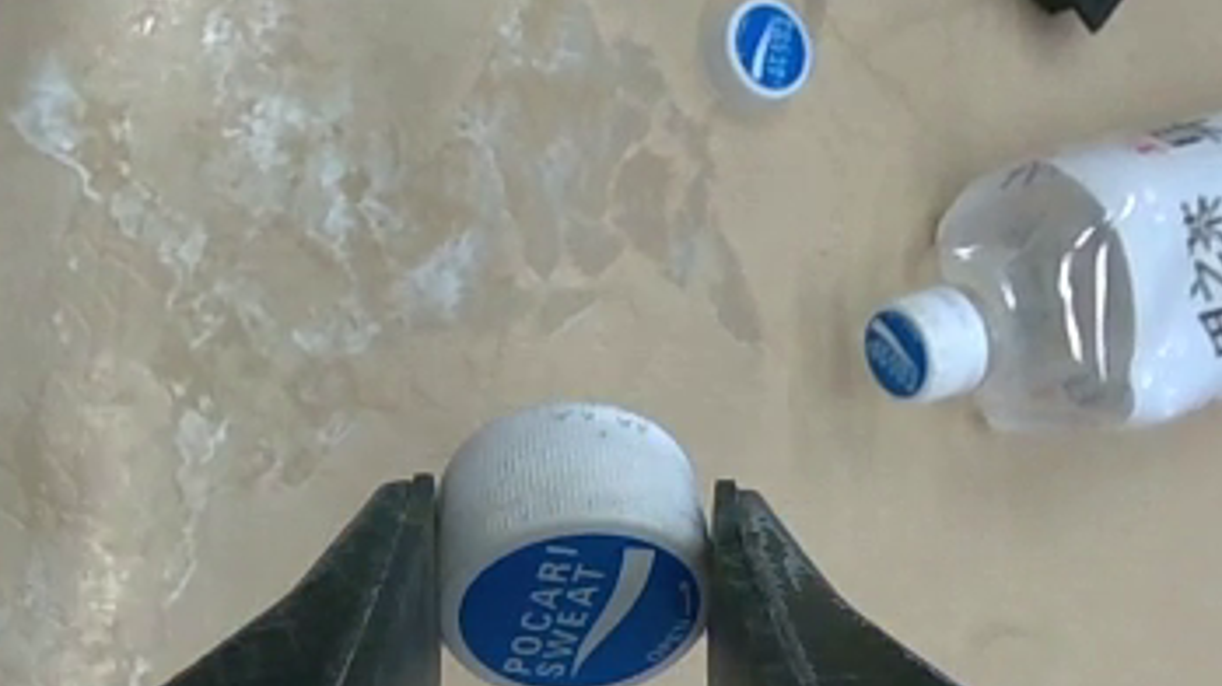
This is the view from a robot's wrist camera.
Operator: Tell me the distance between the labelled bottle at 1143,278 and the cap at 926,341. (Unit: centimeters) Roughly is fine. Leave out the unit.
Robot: 7
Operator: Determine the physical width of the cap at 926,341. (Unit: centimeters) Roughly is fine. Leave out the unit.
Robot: 3
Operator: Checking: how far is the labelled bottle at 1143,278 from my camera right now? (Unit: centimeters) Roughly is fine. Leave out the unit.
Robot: 37
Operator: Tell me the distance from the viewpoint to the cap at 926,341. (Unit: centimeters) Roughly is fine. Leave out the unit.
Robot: 36
